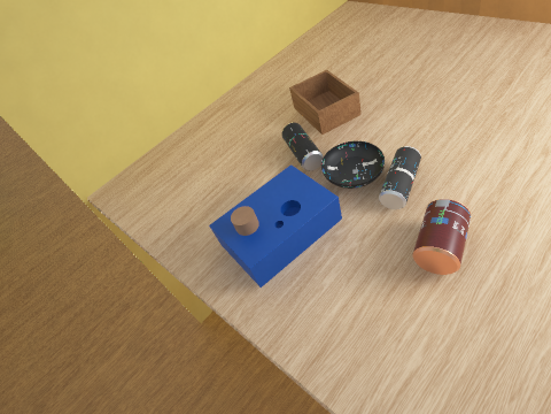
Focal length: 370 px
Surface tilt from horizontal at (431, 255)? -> 88°
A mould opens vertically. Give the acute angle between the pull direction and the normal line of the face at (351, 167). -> 0°
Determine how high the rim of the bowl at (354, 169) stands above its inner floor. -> 1.1in
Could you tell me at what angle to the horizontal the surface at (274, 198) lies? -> 0°
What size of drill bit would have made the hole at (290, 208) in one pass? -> 1.5in
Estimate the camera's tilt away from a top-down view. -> 43°
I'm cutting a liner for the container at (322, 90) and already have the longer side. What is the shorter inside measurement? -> 4.0in
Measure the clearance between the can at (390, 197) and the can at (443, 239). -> 1.7in
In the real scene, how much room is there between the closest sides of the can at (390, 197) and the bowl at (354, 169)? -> 0.5in
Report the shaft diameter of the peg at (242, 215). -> 1.7in
